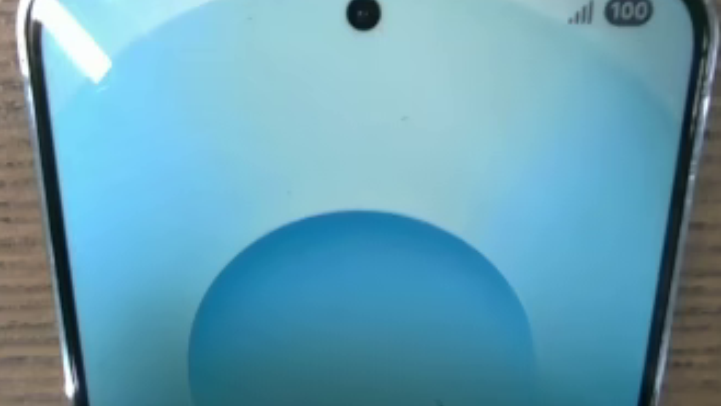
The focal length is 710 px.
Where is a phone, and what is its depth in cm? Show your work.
Pixel: (369, 139)
Edge pixels: (55, 286), (673, 286)
Span in pixels = 673 − 55 = 618 px
True span ≈ 6.8 cm
Depth = focal length × true span ÷ span in pixels = 710 × 6.8 ÷ 618 = 7.8 cm
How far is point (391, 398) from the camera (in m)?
0.081
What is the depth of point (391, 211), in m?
0.074
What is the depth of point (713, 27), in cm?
7.9
